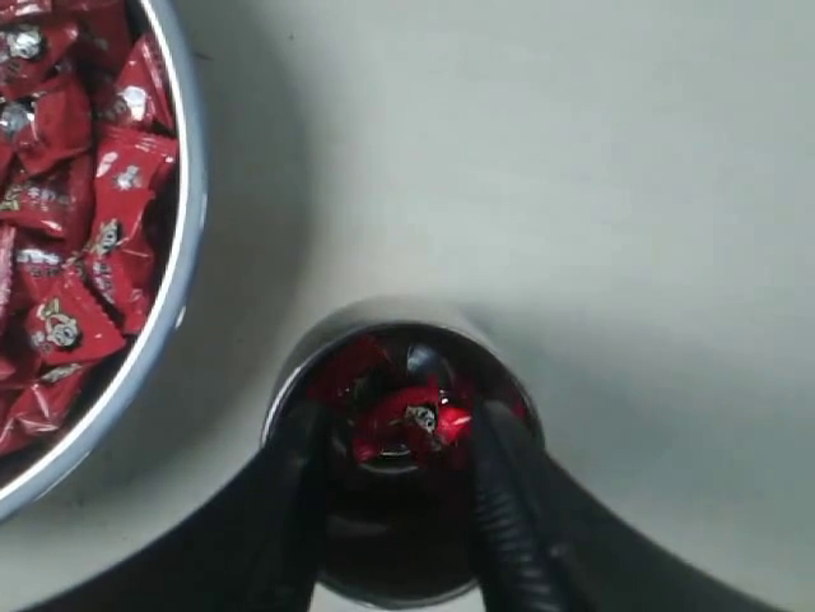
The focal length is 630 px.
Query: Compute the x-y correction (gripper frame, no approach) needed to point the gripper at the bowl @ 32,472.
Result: Left: 10.3 centimeters, then down: 4.0 centimeters
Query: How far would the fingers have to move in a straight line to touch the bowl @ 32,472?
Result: Approximately 12.0 centimeters
